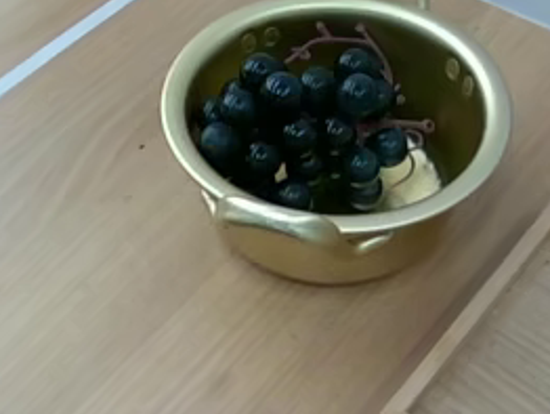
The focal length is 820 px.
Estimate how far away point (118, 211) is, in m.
0.45
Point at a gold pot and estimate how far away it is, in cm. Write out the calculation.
Position in the image: (450, 76)
Edges: (268, 1), (421, 254)
Apparent size = √((421 - 268)² + (254 - 1)²) = 296 px
Actual size ≈ 15.9 cm
Depth = focal length × actual size / apparent size = 820 × 15.9 / 296 = 44.0 cm
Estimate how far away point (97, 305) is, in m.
0.41
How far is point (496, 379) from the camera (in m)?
0.37
